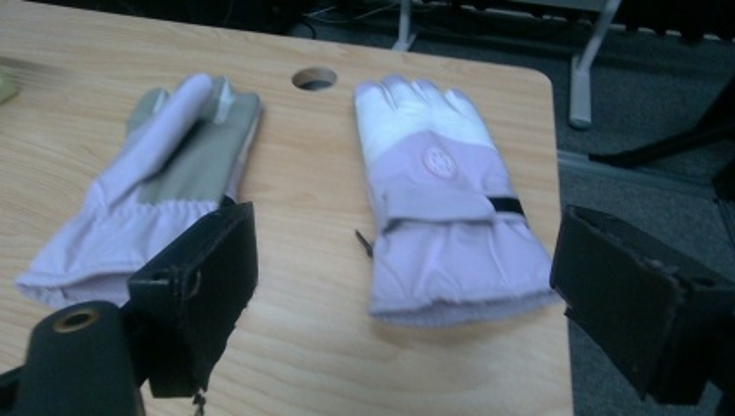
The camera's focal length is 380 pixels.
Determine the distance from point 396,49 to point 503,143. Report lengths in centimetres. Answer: 145.7
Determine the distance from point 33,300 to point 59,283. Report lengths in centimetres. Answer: 4.9
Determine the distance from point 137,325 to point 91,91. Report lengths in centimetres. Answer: 44.8
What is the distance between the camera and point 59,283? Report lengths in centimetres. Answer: 21.5
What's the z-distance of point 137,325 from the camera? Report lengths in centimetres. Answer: 6.3
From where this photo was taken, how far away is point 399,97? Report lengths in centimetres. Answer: 32.4
